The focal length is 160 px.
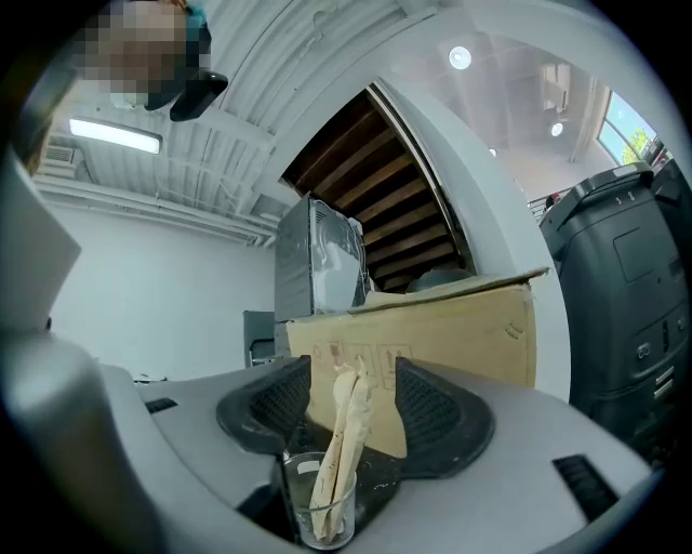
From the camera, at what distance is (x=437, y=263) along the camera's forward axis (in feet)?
6.69

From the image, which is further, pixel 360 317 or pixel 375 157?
pixel 375 157

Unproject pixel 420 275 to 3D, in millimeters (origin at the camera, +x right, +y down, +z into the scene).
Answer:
(1052, -38, 2285)

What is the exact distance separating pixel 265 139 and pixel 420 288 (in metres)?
1.95

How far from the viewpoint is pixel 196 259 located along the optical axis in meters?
1.88

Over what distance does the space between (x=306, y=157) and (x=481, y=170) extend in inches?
71.33

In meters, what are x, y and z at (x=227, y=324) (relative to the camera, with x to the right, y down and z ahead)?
(-1.706, 0.652, 1.966)

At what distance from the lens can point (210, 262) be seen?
2.02 meters

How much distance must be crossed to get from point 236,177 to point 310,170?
102.9cm

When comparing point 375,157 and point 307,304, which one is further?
point 375,157

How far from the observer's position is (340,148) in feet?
4.45

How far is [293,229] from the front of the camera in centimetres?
110.3

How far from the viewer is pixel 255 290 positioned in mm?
2410

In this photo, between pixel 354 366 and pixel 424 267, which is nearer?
pixel 354 366

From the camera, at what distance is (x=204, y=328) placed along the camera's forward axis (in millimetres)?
1734

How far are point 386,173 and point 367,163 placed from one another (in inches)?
8.45

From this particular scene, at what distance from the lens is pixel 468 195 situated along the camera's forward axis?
532 mm

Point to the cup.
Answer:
[304,492]
